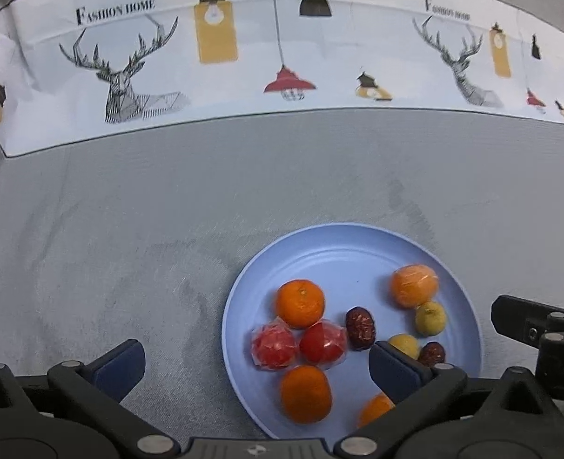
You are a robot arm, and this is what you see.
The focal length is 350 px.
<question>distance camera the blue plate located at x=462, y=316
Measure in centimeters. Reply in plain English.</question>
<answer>The blue plate located at x=462, y=316 has a depth from the camera of 24.8 centimeters.</answer>
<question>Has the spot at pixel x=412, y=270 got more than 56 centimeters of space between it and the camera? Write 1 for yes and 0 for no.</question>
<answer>0</answer>
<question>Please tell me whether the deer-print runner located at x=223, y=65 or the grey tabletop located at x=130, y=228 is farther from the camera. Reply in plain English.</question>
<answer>As for the deer-print runner located at x=223, y=65 and the grey tabletop located at x=130, y=228, the farther away is the deer-print runner.</answer>
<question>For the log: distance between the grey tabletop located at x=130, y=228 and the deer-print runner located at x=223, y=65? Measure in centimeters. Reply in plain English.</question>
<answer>The distance separating the grey tabletop located at x=130, y=228 and the deer-print runner located at x=223, y=65 is roughly 31.3 centimeters.</answer>
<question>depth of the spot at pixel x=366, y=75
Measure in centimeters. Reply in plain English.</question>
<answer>The range from the camera to the spot at pixel x=366, y=75 is 53.6 centimeters.</answer>
